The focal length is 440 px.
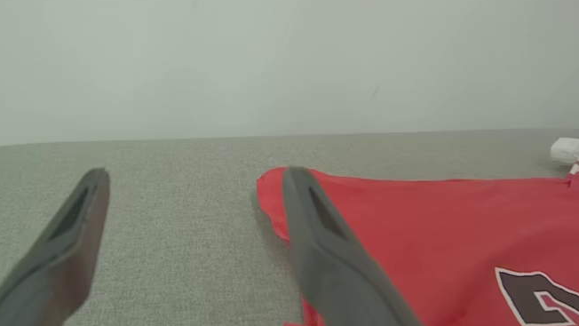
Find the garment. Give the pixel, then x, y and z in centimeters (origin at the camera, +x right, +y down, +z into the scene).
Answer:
[511, 291], at (13.5, 8.0, 29.9)

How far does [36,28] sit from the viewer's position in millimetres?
543

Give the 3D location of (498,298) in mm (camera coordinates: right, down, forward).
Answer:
(126, 83, 294)

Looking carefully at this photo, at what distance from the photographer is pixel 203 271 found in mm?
282

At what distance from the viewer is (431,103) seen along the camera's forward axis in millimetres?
731

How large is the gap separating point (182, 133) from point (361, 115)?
0.280 metres

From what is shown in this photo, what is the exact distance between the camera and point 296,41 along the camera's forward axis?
0.640 meters

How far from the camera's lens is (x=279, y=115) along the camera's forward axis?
2.246 feet

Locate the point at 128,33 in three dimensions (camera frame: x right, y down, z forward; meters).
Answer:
(-0.222, -0.183, 0.578)

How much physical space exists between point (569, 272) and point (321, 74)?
425 millimetres

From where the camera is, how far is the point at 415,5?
25.86 inches

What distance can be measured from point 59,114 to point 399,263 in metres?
0.525

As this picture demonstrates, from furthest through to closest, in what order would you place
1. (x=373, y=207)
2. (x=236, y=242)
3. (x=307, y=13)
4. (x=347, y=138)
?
(x=307, y=13)
(x=347, y=138)
(x=373, y=207)
(x=236, y=242)

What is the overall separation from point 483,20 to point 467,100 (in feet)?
0.393

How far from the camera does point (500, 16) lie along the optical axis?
692 millimetres

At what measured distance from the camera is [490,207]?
0.386 meters

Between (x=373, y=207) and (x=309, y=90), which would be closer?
(x=373, y=207)
